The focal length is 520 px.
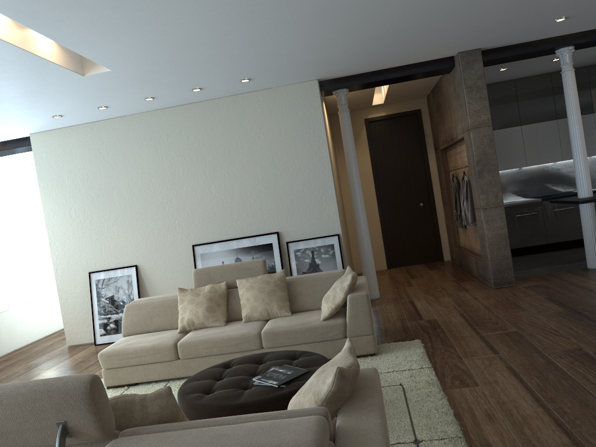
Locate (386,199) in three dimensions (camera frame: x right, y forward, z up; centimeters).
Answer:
(165, 958, 45)

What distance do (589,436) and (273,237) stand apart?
180 inches

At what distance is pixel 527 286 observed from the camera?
20.8 ft

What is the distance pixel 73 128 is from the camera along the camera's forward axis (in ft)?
23.1

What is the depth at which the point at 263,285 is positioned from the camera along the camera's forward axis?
5.08 m

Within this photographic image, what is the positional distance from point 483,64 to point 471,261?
110 inches

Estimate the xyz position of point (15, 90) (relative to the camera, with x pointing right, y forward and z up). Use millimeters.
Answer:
(-2788, 5093, 1312)

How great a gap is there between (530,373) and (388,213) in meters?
6.08

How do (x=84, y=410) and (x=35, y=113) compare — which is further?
(x=35, y=113)

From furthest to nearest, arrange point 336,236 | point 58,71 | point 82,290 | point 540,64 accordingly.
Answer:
1. point 540,64
2. point 82,290
3. point 336,236
4. point 58,71

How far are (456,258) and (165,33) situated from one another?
6362 mm

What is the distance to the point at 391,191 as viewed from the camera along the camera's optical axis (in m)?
9.56

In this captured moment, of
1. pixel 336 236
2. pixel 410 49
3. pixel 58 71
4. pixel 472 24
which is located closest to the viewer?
pixel 58 71

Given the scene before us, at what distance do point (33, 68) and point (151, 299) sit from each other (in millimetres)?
2505

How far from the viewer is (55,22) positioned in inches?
145

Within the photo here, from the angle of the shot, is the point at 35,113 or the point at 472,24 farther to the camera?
the point at 35,113

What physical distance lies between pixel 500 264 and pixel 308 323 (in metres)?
3.10

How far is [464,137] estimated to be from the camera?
6.81m

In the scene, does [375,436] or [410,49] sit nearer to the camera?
[375,436]

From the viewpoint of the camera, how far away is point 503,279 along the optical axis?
6.49m

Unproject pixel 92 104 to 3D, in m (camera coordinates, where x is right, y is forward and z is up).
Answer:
(-2.43, 6.09, 1.40)

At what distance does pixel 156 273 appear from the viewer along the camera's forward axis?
7000mm

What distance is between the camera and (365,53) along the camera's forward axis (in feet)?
19.0
